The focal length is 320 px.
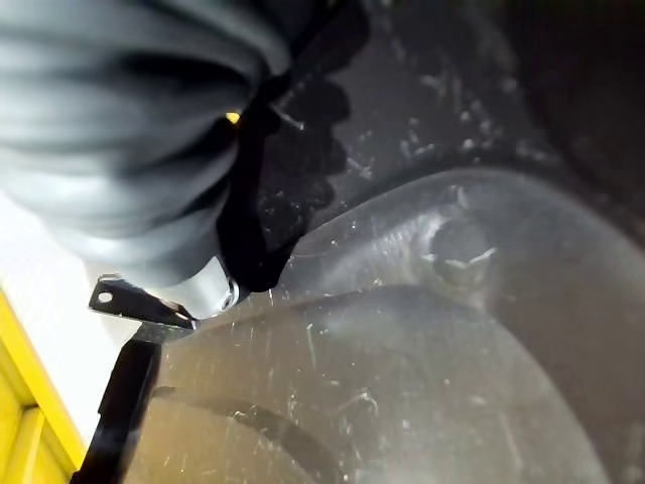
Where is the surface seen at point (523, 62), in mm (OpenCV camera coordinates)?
(45, -41, 67)

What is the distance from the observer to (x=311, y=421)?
0.087 metres

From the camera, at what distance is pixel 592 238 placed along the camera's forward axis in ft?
0.233

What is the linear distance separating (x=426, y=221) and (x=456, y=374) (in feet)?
0.132

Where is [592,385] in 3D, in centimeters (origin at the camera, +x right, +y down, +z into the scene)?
(5.8, 2.6, 6.4)

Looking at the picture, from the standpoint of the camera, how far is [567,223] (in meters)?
0.074

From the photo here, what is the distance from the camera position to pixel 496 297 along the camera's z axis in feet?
0.268

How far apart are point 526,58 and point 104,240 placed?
0.310 feet

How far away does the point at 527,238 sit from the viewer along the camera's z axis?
7.8 cm

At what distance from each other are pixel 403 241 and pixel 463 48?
47mm

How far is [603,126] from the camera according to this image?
0.066 metres

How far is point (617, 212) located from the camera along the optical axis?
2.68 inches

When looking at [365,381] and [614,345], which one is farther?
[365,381]

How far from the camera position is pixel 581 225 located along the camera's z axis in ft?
0.238

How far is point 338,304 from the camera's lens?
0.322ft

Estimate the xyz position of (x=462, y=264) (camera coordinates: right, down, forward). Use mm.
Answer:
(42, 2, 86)

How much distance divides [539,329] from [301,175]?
7.1cm

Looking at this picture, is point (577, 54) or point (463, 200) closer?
point (577, 54)

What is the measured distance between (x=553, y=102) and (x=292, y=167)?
0.062 m
